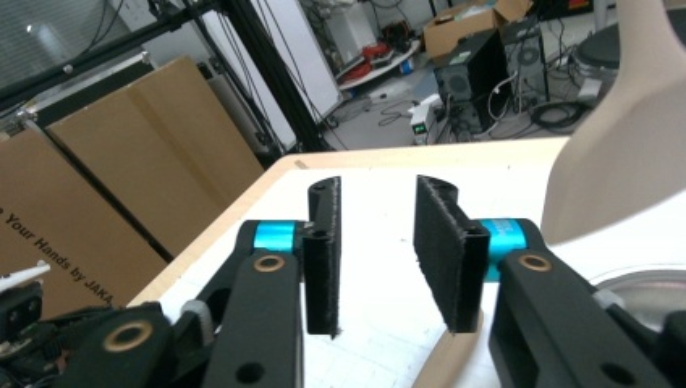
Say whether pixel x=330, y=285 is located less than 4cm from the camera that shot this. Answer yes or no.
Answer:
no
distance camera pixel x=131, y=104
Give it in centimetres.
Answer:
167.6
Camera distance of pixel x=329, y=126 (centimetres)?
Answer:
249.0
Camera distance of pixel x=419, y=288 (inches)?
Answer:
12.3
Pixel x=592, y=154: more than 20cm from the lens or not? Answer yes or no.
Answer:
no
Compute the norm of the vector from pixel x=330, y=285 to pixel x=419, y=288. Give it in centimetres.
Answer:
25.5
